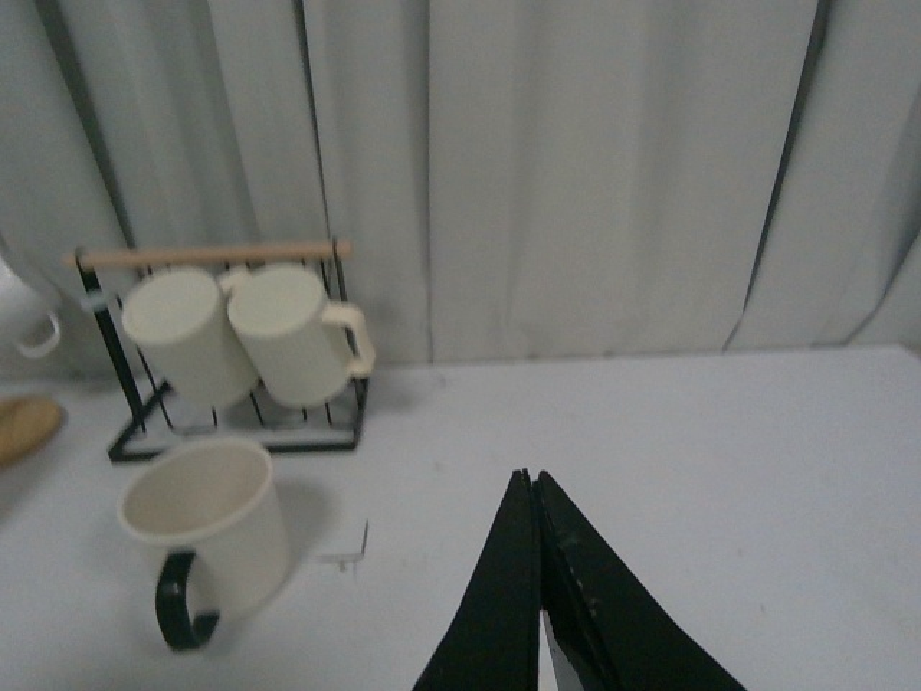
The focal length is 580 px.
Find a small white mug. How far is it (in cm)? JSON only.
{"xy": [174, 315], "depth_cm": 43.0}
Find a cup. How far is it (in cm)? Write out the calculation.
Pixel: (199, 511)
Opposite edges: (178, 445), (241, 614)
Size in pixels = sqrt((241 - 178)^2 + (614 - 445)^2) = 180 px
Actual size ≈ 12.1 cm
Depth = focal length * actual size / size in pixels = 580 * 12.1 / 180 = 39.0 cm
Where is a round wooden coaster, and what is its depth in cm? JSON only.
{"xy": [30, 418], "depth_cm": 56.1}
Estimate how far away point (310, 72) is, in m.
0.459
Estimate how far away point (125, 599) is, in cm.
39.3
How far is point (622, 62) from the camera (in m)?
0.470
